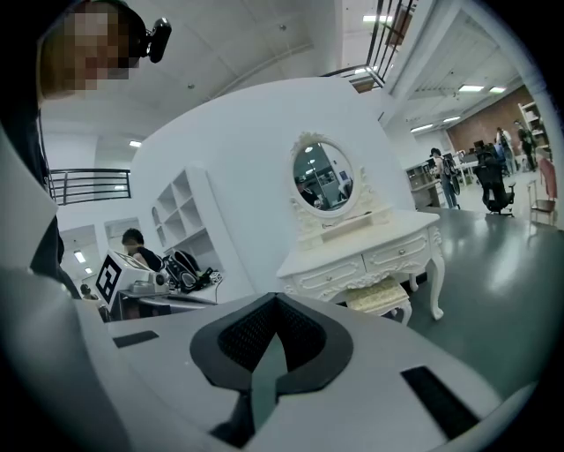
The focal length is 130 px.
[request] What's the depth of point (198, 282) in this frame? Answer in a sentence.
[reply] In camera coordinates, point (198, 282) has a depth of 101.4 centimetres.
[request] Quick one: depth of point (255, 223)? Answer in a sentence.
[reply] The camera sees point (255, 223) at a depth of 119.1 centimetres.
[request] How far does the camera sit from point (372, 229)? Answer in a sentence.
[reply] Point (372, 229) appears at a camera distance of 76.8 centimetres.
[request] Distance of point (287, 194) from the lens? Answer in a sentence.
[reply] Point (287, 194) sits 106.8 centimetres from the camera.
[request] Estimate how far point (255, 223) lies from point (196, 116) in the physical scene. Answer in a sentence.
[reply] The Euclidean distance from point (196, 116) to point (255, 223) measures 158.7 centimetres.
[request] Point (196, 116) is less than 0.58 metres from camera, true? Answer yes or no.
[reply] no
